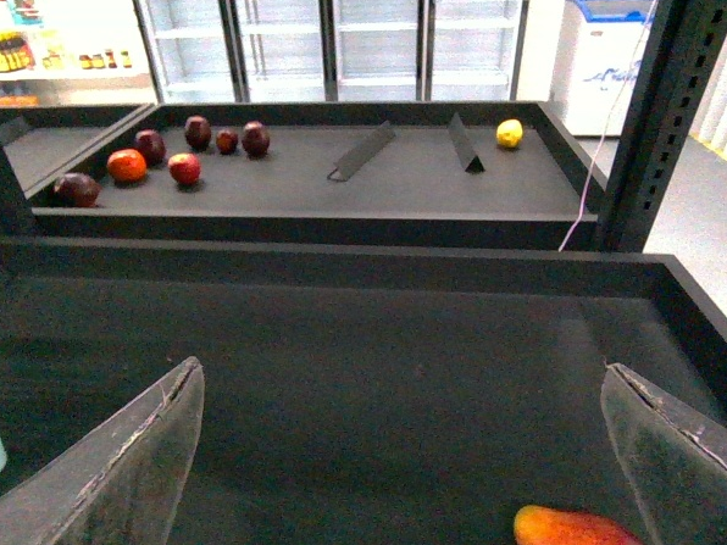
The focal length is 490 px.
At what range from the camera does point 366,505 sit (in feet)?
1.63

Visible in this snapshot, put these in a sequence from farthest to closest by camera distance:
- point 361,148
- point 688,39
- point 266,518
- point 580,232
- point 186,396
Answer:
point 361,148
point 580,232
point 688,39
point 266,518
point 186,396

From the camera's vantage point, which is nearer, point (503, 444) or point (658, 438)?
point (658, 438)

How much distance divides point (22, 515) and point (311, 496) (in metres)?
0.49

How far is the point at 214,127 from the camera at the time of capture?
1.52 metres

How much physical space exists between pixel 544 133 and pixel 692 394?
36.52 inches

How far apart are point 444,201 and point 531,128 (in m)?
0.59

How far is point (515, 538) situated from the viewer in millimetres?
459

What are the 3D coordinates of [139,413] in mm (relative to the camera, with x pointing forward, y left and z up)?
(80, 37, -23)

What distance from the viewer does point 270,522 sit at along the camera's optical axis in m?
0.48

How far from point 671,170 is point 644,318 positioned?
223mm

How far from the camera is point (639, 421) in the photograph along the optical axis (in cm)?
8.8

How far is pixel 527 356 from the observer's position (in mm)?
667

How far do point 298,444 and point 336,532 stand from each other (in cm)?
11.3

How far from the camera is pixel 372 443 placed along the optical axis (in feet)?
1.83

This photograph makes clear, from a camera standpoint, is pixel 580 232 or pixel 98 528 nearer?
pixel 98 528

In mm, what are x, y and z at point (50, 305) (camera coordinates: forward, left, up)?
(796, 518, -54)

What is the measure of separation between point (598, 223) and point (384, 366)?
0.46 meters

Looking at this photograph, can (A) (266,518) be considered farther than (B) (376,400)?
No

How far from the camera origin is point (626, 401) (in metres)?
0.09

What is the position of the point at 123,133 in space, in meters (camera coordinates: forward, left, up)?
(1.289, 0.642, 0.373)

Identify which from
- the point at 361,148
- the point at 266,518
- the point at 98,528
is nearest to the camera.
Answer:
the point at 98,528

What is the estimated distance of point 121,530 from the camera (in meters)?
0.07
